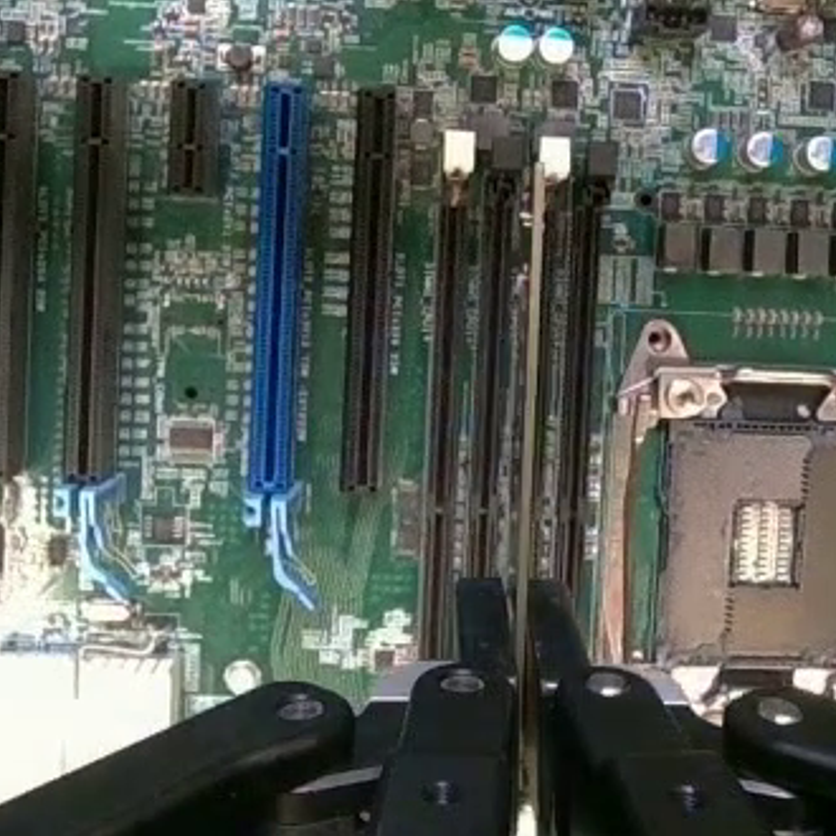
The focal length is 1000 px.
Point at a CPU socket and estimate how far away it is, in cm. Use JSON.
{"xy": [771, 535], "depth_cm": 23.4}
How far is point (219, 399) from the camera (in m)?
0.229
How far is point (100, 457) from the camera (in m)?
0.220
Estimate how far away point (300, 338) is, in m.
0.228
